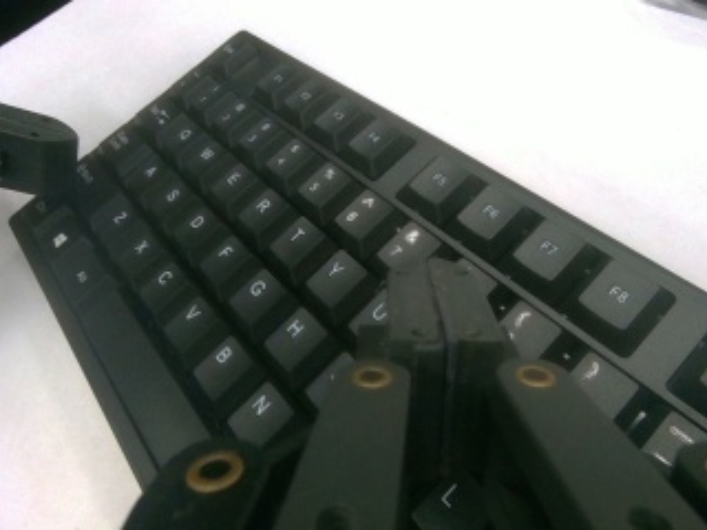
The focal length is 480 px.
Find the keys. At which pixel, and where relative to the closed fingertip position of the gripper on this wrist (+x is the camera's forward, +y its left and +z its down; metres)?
[303,248], offset (0.029, 0.030, -0.011)

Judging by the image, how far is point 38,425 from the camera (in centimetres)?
16.4

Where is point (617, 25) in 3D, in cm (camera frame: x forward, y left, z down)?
(18.0, -10.3, -9.4)

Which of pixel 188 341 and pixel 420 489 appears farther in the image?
pixel 188 341

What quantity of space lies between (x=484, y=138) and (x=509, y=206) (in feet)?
0.180

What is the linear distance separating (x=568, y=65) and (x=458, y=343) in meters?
0.151

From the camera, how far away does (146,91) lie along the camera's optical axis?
0.820 feet

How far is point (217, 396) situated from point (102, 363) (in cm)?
4.5

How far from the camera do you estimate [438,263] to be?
10.6 centimetres

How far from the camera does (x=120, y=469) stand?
5.79 inches

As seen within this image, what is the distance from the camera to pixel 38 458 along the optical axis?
0.157 metres

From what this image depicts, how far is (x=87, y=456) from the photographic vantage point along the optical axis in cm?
15.3

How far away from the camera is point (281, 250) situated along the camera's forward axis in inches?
5.61

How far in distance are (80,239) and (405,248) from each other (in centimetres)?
12.1

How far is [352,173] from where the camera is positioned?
0.502 ft

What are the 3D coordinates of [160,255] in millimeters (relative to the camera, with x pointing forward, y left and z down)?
(160, 62, -3)

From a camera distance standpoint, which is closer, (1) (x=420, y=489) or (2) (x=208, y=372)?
(1) (x=420, y=489)

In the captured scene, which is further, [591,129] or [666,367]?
[591,129]
